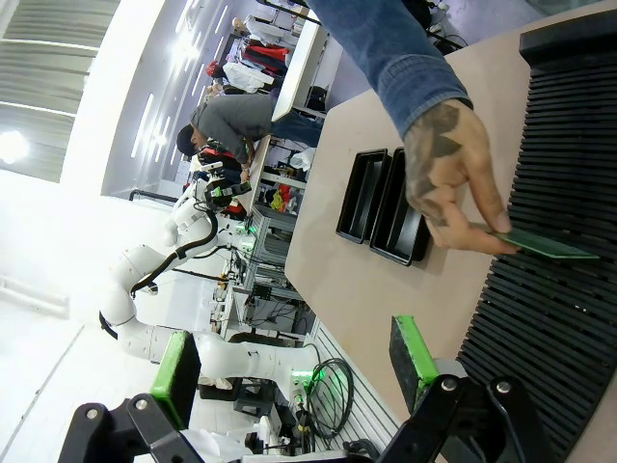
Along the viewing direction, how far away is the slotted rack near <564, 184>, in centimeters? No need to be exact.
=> ~27 cm
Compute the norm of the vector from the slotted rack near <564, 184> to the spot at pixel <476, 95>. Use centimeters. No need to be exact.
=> ~24 cm
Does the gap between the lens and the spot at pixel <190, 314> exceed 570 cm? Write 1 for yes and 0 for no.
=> 0
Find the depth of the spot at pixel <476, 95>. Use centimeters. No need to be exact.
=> ~45 cm
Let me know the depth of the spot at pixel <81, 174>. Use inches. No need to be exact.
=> ~139 in
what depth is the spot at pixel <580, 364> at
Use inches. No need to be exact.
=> ~9 in
